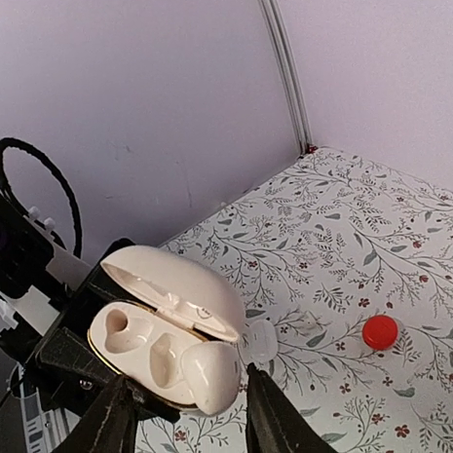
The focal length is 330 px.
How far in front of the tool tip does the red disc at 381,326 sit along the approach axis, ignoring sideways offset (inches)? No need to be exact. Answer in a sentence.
The remaining forward travel before the fingers are even with the red disc at 381,326 is 8 in.

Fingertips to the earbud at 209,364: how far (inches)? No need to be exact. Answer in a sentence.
From the end effector fingertips to the earbud at 209,364 it is 1 in.

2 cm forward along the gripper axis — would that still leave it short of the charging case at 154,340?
Nope

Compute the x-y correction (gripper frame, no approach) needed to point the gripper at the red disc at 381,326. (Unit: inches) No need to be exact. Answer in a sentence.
The sideways and vertical offset from the gripper's axis to the red disc at 381,326 is 10 in to the right and 8 in down.

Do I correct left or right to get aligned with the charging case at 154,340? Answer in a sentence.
For alignment with the charging case at 154,340, the direction of travel is left.

